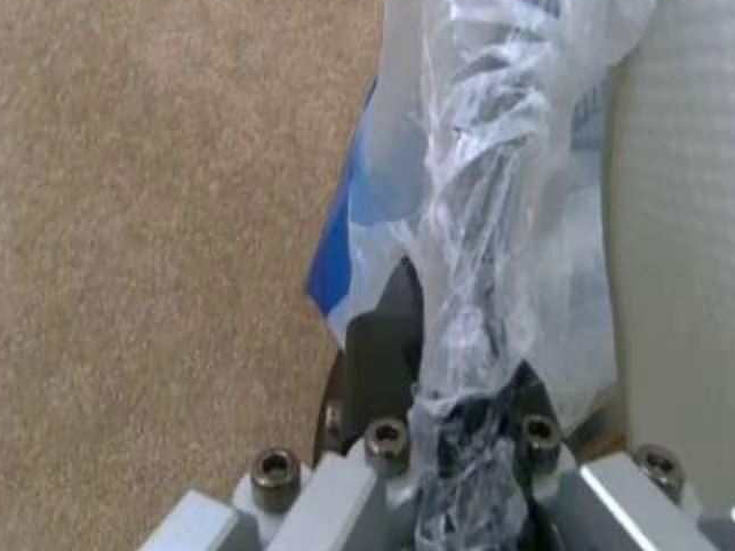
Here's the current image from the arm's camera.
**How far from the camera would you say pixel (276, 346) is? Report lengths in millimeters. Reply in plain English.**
Its depth is about 367 mm.

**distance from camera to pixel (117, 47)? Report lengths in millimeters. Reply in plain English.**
Approximately 412 mm.

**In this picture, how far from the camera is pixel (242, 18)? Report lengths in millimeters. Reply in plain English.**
Pixel (242, 18) sits about 446 mm away.

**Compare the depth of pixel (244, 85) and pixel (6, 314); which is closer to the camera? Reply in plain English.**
That would be pixel (6, 314).

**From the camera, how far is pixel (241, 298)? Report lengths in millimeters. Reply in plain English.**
Looks like 372 mm.

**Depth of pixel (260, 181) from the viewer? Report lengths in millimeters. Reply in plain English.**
I'd estimate 403 mm.

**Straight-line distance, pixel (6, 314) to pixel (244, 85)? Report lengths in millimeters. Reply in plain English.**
Somewhere around 199 mm.

